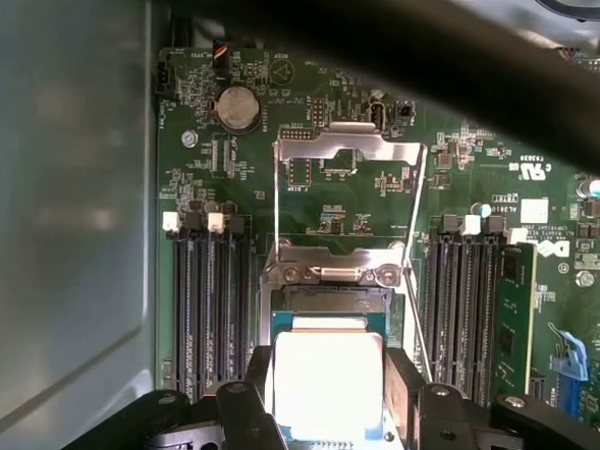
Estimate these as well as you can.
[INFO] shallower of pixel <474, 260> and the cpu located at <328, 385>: The cpu located at <328, 385>
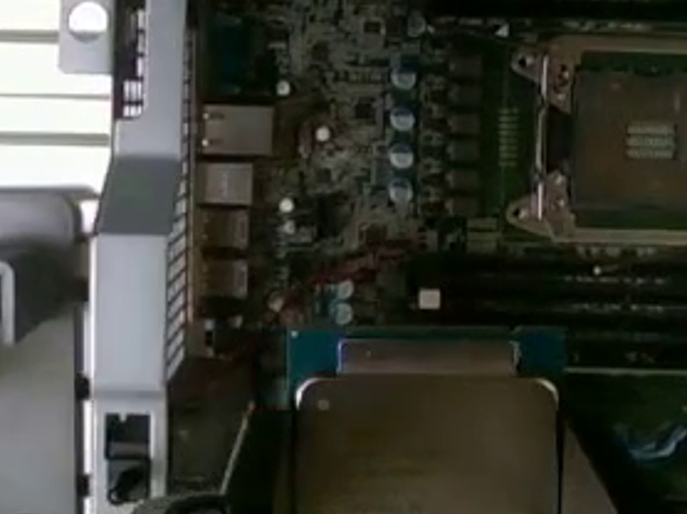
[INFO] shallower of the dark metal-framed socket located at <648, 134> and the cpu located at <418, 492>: The cpu
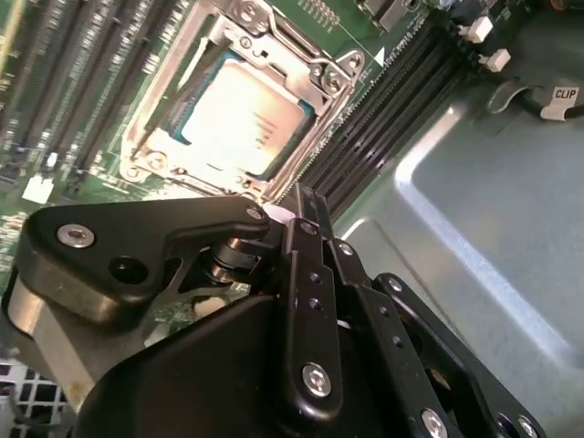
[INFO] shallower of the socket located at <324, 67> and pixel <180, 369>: Pixel <180, 369>
